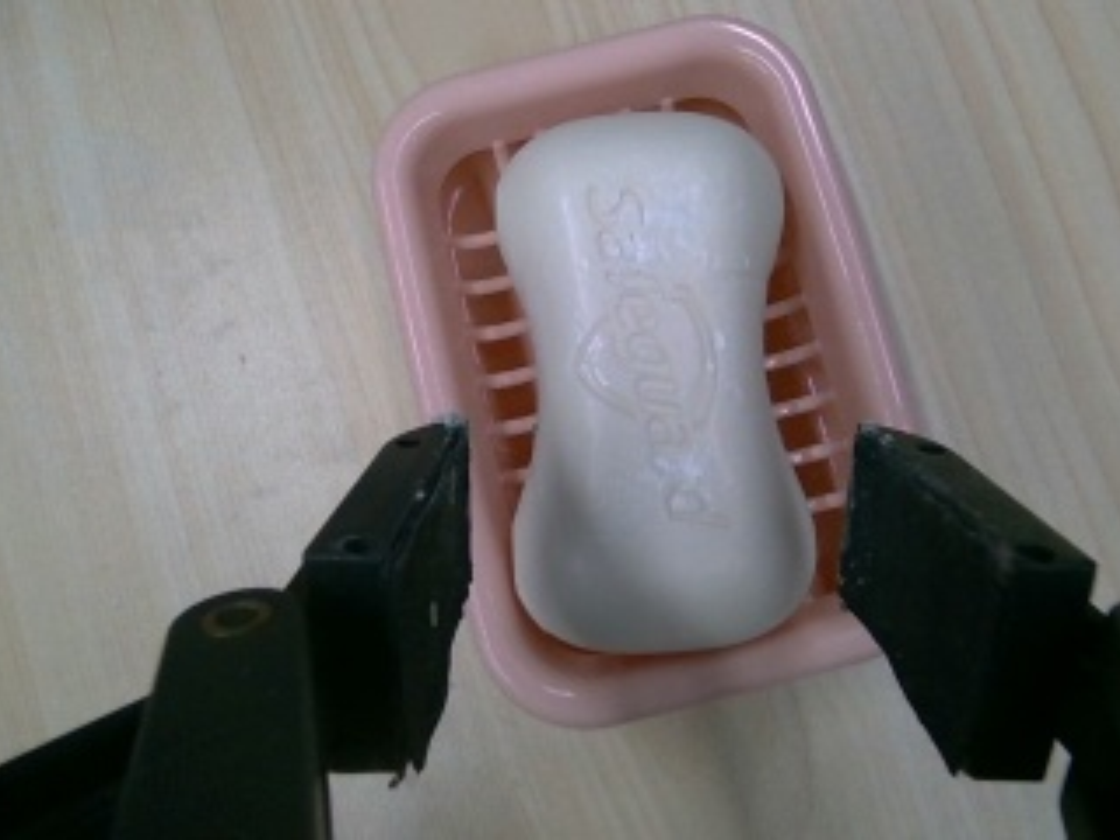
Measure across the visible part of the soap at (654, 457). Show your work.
Actual size ≈ 9.1 cm
Edge pixels: (626, 113), (671, 653)
Size in pixels = √((671 - 626)² + (653 - 113)²) = 542 px
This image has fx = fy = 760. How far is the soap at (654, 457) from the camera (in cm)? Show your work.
Depth = focal length · actual size / size in pixels = 760 · 9.1 / 542 = 12.8 cm
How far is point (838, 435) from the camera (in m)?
0.146
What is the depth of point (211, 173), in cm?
17.7
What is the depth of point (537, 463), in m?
0.127
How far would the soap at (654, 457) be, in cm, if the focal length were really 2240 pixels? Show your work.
Depth = focal length · actual size / size in pixels = 2240 · 9.1 / 542 = 37.6 cm
